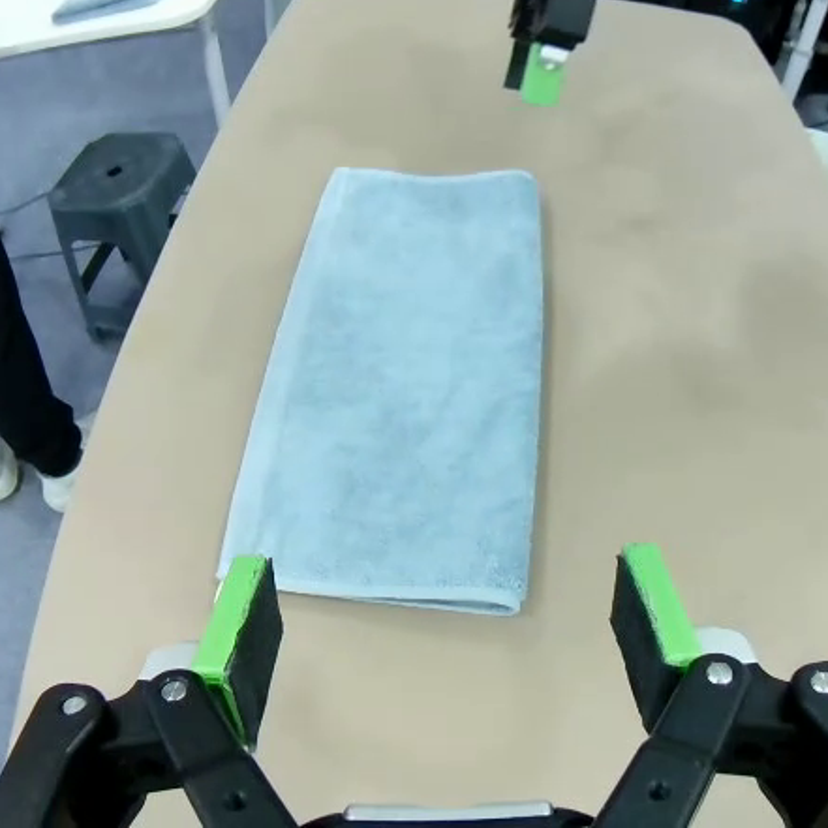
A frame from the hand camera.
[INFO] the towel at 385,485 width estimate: 17.6 centimeters
